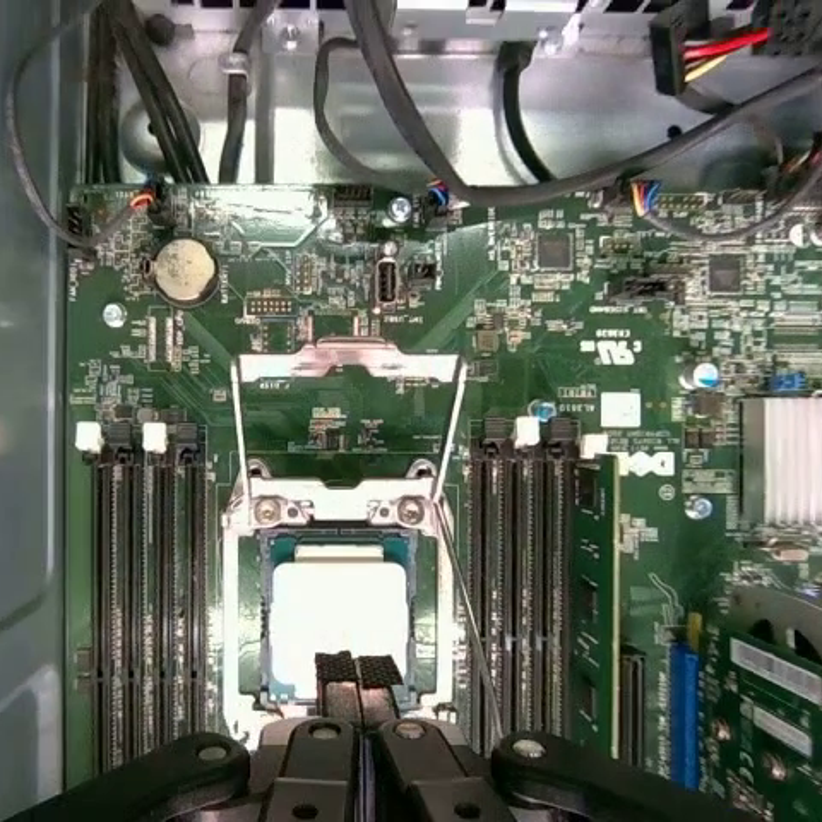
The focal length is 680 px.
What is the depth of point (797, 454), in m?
0.216
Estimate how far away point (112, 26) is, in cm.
23.1
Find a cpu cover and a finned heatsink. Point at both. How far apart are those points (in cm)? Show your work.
Cpu cover: at (351, 348), depth ~ 22.4 cm
Finned heatsink: at (804, 452), depth ~ 21.6 cm
Difference in the image plane ~ 15.0 cm
Depth difference = 22.4 - 21.6 = 0.8 cm
Distance = sqrt(difference in the image plane**2 + depth difference**2) = sqrt(15.0**2 + 0.8**2) = 15.0 cm
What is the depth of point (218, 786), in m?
0.098
